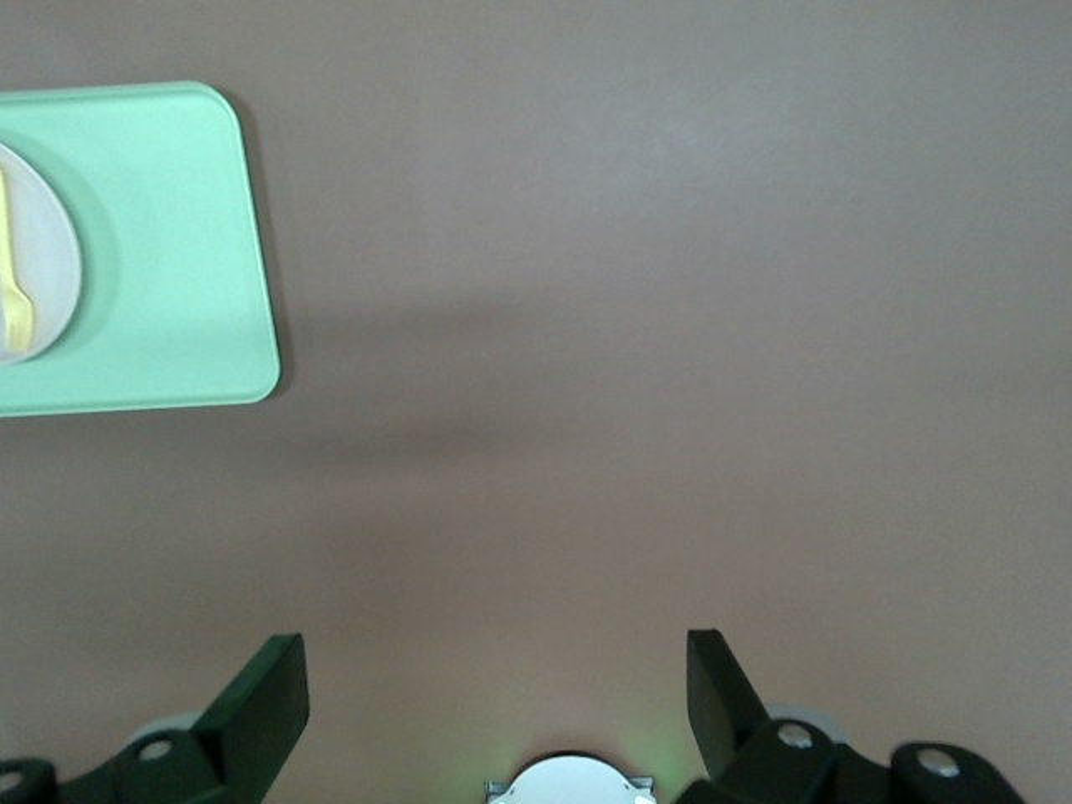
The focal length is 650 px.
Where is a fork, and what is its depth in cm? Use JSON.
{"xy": [17, 305], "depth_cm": 55.9}
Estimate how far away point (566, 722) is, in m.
0.687
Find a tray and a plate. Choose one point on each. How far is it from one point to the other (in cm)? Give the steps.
Tray: pixel (170, 330), depth: about 57.2 cm
Plate: pixel (46, 255), depth: about 55.3 cm
Offset in the image plane: about 11.5 cm
Depth offset = 57.2 - 55.3 = 1.9 cm
Straight-line distance = sqrt(offset in the image plane^2 + depth offset^2) = sqrt(11.5^2 + 1.9^2) = 11.7 cm
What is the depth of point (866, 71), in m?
0.509
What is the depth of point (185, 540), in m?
0.635
